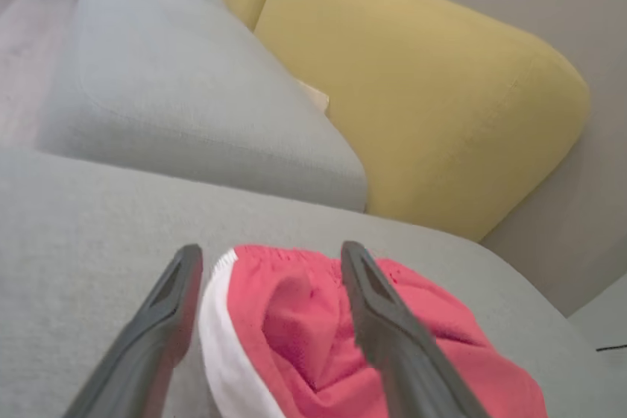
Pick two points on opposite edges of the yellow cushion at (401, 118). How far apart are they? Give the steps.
Real size ≈ 45.4 cm
Opposite edges: (367, 203), (449, 2)
Apparent size = sqrt((449 - 367)^2 + (203 - 2)^2) = 217 px
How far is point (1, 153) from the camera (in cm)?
26.9
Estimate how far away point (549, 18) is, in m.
0.808
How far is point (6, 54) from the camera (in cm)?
113.0
